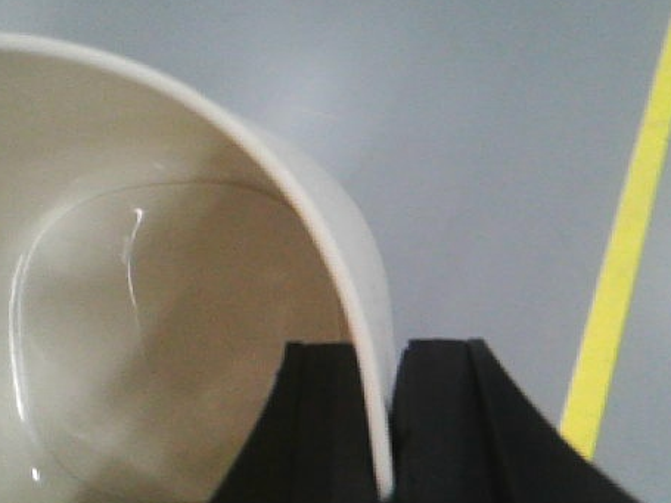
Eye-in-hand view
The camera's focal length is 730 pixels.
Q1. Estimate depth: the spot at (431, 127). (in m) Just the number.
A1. 1.379

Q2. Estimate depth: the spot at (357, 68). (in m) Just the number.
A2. 1.455

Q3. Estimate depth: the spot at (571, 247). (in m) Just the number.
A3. 1.265

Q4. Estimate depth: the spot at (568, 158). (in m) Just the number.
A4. 1.360

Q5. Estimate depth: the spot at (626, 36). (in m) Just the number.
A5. 1.509

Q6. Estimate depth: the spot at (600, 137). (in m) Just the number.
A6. 1.380

